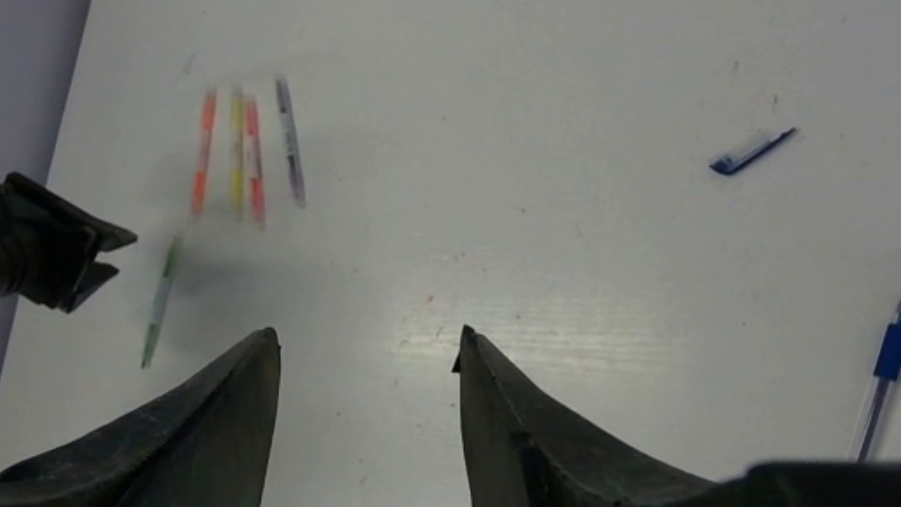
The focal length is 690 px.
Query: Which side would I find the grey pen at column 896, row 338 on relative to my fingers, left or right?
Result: Right
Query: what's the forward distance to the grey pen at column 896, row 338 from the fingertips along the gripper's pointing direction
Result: 0.115 m
